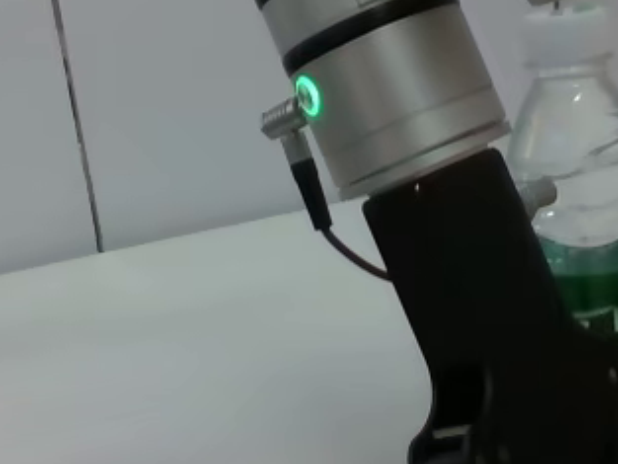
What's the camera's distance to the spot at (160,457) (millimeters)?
535 millimeters from the camera.
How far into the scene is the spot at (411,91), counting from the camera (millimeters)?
Its depth is about 336 millimeters.
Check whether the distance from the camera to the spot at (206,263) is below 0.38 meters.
No.
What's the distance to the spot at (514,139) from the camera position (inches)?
Depth: 18.3 inches.
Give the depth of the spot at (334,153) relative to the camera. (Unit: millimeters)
The depth is 351 millimeters.
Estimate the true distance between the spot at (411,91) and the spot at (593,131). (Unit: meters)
Somewhere around 0.131 meters.
